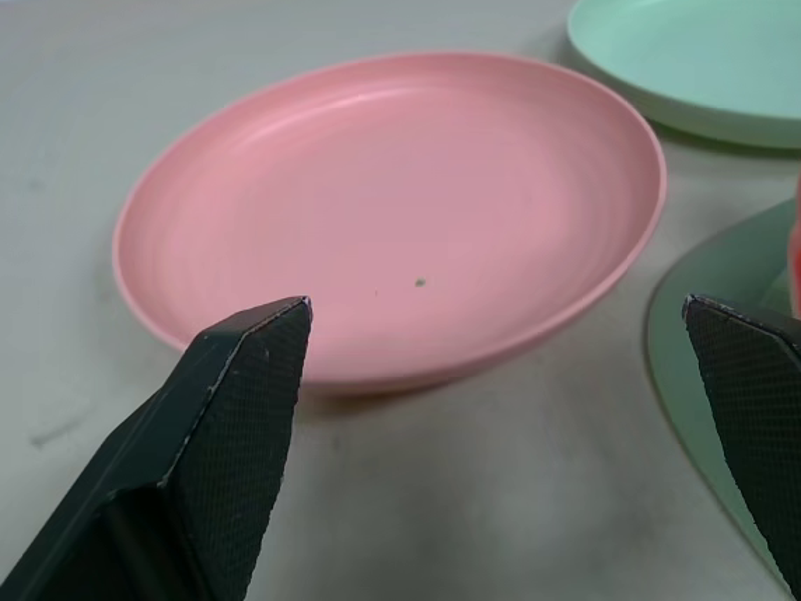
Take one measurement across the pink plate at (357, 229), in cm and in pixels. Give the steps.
True size: about 17.7 cm
Edge pixels: (116, 278), (664, 168)
Size in pixels = sqrt((664 - 116)^2 + (278 - 168)^2) = 559 px
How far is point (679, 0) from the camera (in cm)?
33.1
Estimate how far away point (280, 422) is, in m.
0.088
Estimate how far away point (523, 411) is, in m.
0.154
